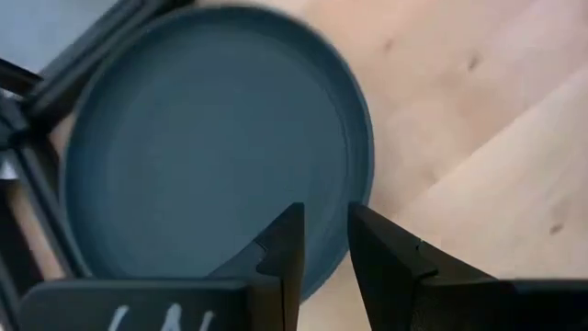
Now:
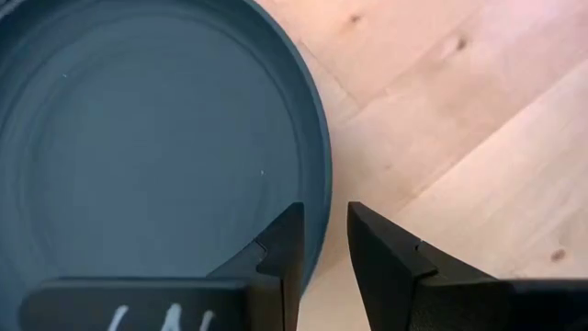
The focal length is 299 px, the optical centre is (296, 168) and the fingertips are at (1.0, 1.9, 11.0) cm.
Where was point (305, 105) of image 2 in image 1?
[353, 109]
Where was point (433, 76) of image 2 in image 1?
[450, 89]
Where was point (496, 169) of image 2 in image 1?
[501, 161]
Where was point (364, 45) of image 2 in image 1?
[395, 66]
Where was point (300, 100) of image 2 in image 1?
[349, 107]
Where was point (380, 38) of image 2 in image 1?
[408, 60]
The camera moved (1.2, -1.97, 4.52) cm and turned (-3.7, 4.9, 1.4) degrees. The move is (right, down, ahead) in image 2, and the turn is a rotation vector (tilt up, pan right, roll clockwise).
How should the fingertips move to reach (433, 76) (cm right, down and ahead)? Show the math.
Match in image 1: (450, 89)
Lens distortion: small
Without the rotation = (450, 89) rotated by (3.7, -4.9, -1.4) degrees = (419, 68)
Shift in x = 419 - 433 = -14 px
Pixels from centre = 419 - 296 = 123 px
Depth = (focal length * move right - pixels from centre * move ahead) / shift = (299 * 1.2 - 123 * 4.52) / (-14) = (358.8 - 555.96) / (-14) = -197.16 / (-14) = 14.1 cm
Right of the camera = (x - centre x) * depth / focal length = (433 - 296) * 14.1 / 299 = 6.5 cm
Down from the camera = (y - centre y) * depth / focal length = (76 - 168) * 14.1 / 299 = -4.3 cm
From the fingertips = (right, down, depth) - fingertips = (6.5, -4.3, 14.1) - (1.0, 1.9, 11.0) = (5.5, -6.2, 3.1) cm
Between the fingers? no
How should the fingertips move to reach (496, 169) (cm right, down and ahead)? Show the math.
Match in image 1: (501, 161)
Lens distortion: small
Without the rotation = (501, 161) rotated by (3.7, -4.9, -1.4) degrees = (466, 138)
Shift in y = 138 - 169 = -31 px
Pixels from centre = 138 - 168 = -30 px
Depth = (focal length * move down - pixels from centre * move ahead) / shift = (299 * (-1.97) - (-30) * 4.52) / (-31) = (-589.03 - (-135.6)) / (-31) = -453.43 / (-31) = 14.6 cm
Right of the camera = (x - centre x) * depth / focal length = (496 - 296) * 14.6 / 299 = 9.8 cm
Down from the camera = (y - centre y) * depth / focal length = (169 - 168) * 14.6 / 299 = 0.0 cm
From the fingertips = (right, down, depth) - fingertips = (9.8, 0.0, 14.6) - (1.0, 1.9, 11.0) = (8.8, -1.9, 3.6) cm
Between the fingers? no
